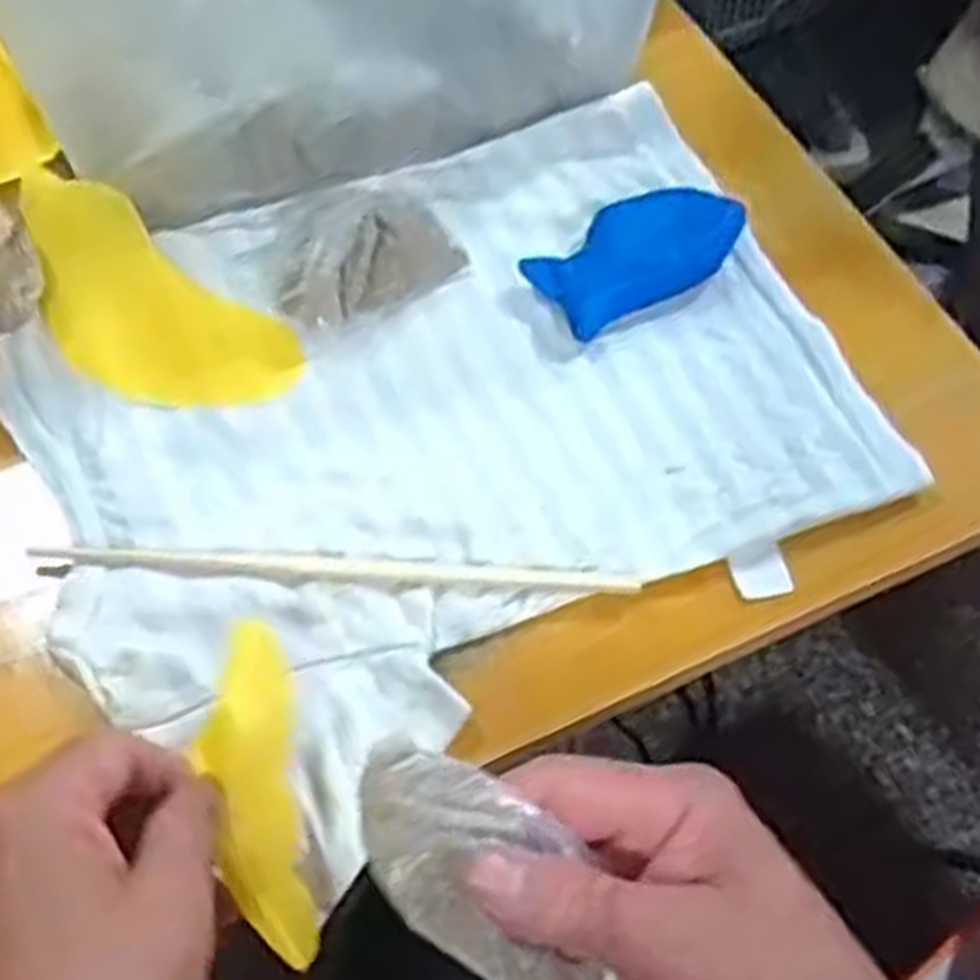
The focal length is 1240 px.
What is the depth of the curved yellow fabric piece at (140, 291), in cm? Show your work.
Edge pixels: (20, 180), (286, 391)
Real span: about 13.8 cm
Span in pixels = sqrt((286 - 20)^2 + (391 - 180)^2) = 340 px
Distance = focal length * real span / span in pixels = 1240 * 13.8 / 340 = 50.3 cm
